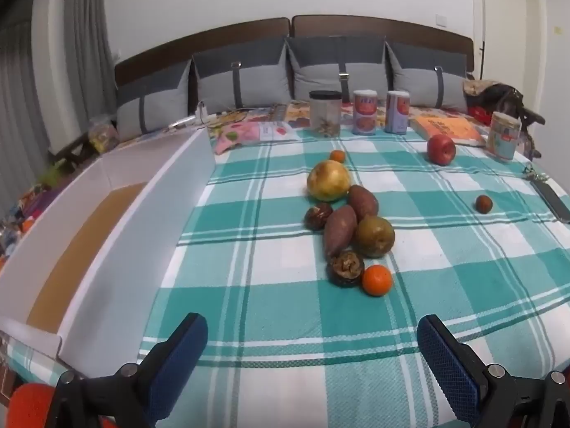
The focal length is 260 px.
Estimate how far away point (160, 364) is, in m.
0.066
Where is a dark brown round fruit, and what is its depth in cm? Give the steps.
Location: (345, 268)
Opposite edges: (327, 269), (363, 269)
Span in the image = 363 - 327 = 36 px
Actual span ~ 3.9 cm
Distance from the camera = focal length * actual span / span in the image = 260 * 3.9 / 36 = 28.2 cm
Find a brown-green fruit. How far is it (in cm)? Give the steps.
Location: (374, 233)
Opposite edges: (374, 215), (374, 257)
Span in the image = 257 - 215 = 42 px
Actual span ~ 4.8 cm
Distance from the camera = focal length * actual span / span in the image = 260 * 4.8 / 42 = 29.7 cm
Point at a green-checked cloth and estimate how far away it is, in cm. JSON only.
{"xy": [308, 367], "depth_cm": 20.9}
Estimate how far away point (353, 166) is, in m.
0.489
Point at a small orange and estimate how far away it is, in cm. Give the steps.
Location: (376, 279)
Opposite edges: (361, 280), (392, 280)
Span in the image = 392 - 361 = 31 px
Actual span ~ 3.3 cm
Distance from the camera = focal length * actual span / span in the image = 260 * 3.3 / 31 = 27.7 cm
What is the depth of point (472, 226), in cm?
33.9
